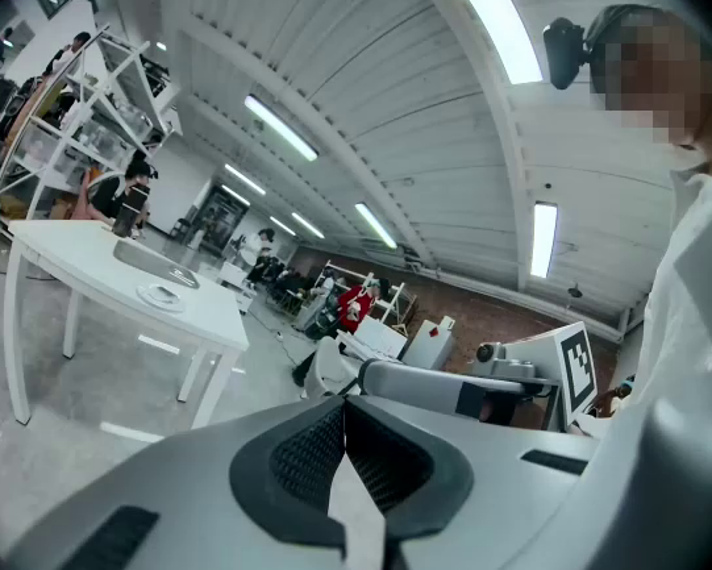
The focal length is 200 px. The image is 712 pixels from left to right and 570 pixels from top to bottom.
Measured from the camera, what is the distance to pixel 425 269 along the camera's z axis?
13.792 feet

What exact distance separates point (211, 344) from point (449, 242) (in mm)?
3762

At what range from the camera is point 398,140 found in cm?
210.7

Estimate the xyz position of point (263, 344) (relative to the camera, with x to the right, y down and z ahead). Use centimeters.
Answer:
(-124.6, 80.0, 247.4)

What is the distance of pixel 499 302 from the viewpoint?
127.00 inches

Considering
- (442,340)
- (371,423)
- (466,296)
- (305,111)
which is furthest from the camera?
(466,296)

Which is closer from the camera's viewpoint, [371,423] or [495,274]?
[371,423]

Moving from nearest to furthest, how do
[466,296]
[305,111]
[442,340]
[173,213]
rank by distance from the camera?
[305,111], [442,340], [466,296], [173,213]

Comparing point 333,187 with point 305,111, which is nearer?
point 305,111

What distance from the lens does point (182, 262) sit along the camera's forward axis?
332.7 centimetres

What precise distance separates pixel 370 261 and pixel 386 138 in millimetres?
3560

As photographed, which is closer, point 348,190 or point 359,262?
point 348,190

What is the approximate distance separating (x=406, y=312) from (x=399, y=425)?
13.938 ft

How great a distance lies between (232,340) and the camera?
51.7 cm

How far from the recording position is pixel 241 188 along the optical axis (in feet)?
16.110

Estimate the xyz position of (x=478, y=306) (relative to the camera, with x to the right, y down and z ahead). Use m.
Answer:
(2.289, 0.374, 3.425)

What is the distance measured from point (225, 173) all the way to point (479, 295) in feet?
23.441

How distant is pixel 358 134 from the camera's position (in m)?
2.275

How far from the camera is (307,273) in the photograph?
213.85 inches

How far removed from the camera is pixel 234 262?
3.217 meters

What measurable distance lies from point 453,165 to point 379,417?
8.831ft

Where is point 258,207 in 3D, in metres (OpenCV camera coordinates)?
(-2.824, -2.314, 5.298)

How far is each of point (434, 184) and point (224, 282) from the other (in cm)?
358.9
